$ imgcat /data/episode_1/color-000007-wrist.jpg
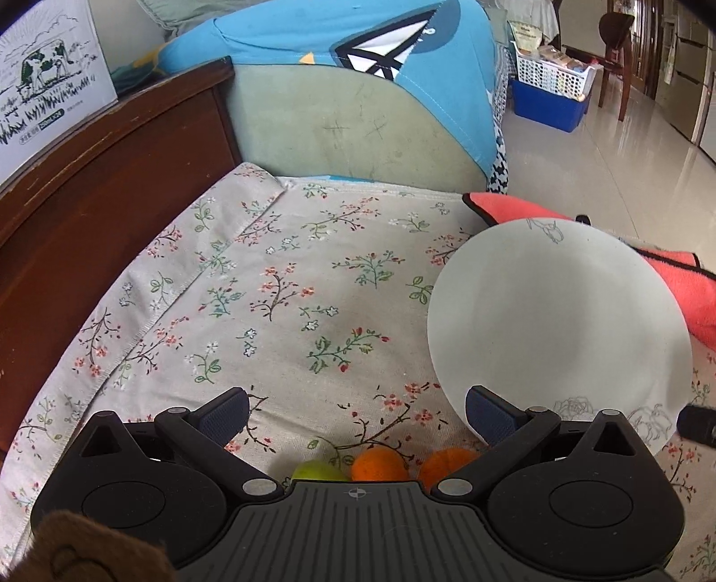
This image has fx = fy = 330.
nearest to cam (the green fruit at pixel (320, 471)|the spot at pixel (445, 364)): The green fruit at pixel (320, 471)
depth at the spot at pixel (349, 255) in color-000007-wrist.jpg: 292 mm
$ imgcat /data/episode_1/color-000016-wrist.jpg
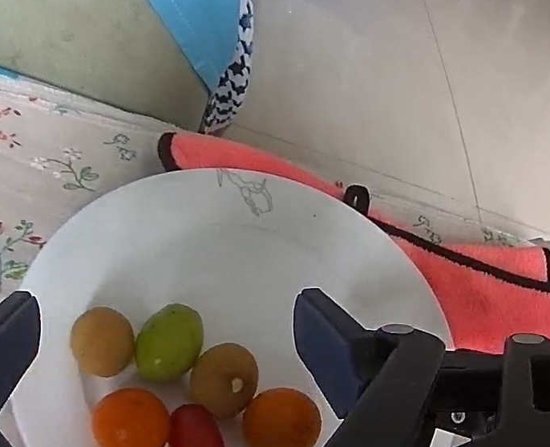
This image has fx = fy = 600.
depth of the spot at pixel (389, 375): 95 mm
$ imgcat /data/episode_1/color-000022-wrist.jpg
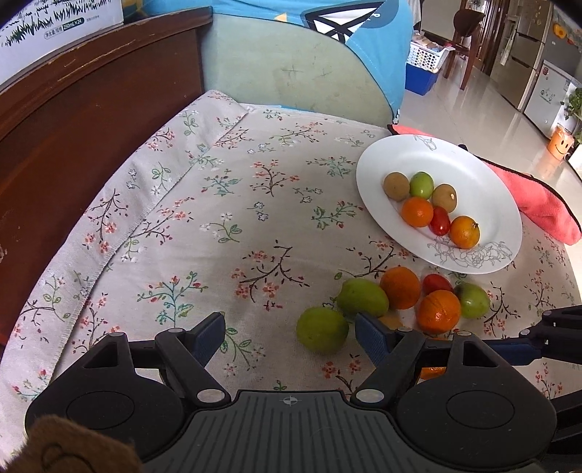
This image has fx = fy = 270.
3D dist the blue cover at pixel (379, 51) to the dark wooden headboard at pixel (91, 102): 361 mm
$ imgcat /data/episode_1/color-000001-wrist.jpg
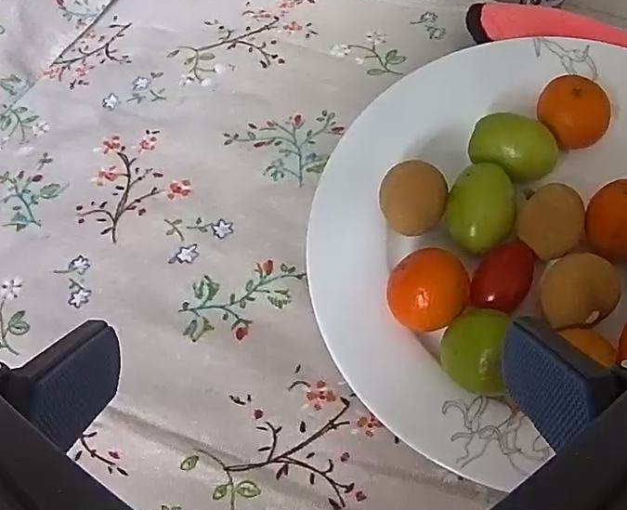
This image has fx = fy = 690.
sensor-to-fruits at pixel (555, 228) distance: 250 mm
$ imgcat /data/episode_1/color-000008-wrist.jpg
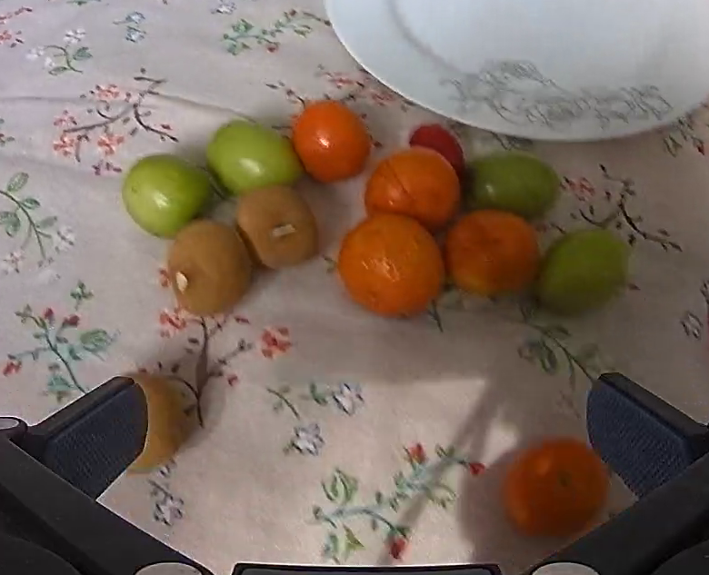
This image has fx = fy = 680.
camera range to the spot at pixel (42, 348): 220 mm
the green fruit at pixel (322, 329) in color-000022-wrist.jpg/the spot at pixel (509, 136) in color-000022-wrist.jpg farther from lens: The spot at pixel (509, 136) in color-000022-wrist.jpg
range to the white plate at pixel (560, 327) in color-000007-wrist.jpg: 204 mm
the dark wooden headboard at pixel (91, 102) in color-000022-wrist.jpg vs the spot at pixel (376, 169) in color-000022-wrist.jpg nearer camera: The dark wooden headboard at pixel (91, 102) in color-000022-wrist.jpg
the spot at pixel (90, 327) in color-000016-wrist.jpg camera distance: 235 mm
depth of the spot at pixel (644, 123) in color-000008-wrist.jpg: 263 mm
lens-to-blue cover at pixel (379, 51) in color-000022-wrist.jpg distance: 292 mm
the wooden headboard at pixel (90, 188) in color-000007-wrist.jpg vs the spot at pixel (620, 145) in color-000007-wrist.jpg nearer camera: The wooden headboard at pixel (90, 188) in color-000007-wrist.jpg
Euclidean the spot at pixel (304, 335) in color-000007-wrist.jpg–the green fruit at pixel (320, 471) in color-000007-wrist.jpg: 107 mm
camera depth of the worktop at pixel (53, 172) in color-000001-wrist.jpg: 317 mm
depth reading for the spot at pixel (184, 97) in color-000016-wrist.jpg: 391 mm
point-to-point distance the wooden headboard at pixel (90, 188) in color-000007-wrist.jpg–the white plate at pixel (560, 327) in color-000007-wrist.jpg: 398 mm
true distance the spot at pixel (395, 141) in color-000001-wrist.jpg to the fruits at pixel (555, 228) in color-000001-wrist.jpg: 82 mm
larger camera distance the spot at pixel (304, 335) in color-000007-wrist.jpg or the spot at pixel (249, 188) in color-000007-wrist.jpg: The spot at pixel (249, 188) in color-000007-wrist.jpg
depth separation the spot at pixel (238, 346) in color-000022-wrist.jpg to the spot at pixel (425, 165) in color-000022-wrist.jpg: 121 mm
